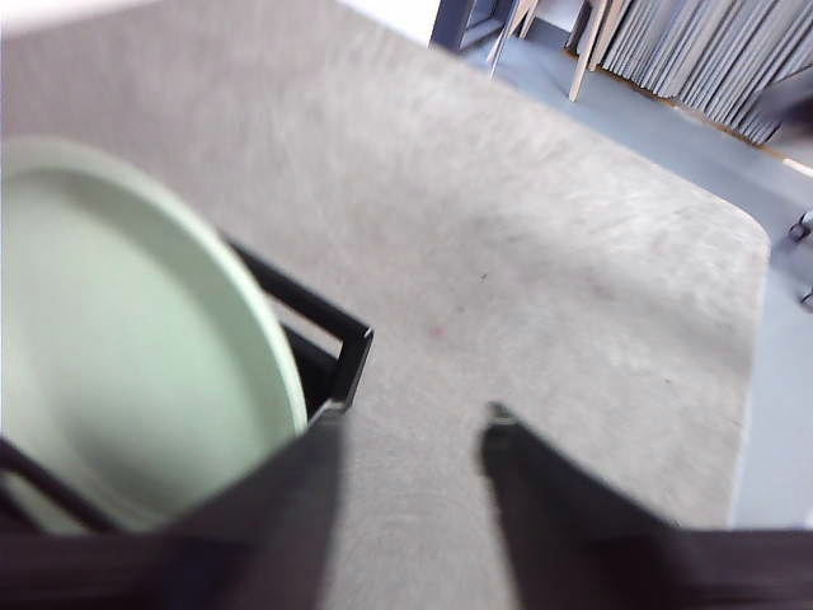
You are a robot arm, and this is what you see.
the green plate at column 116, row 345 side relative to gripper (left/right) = left
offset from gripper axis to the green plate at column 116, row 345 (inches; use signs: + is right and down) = -5.6, 1.7
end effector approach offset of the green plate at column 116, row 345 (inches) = 5.4
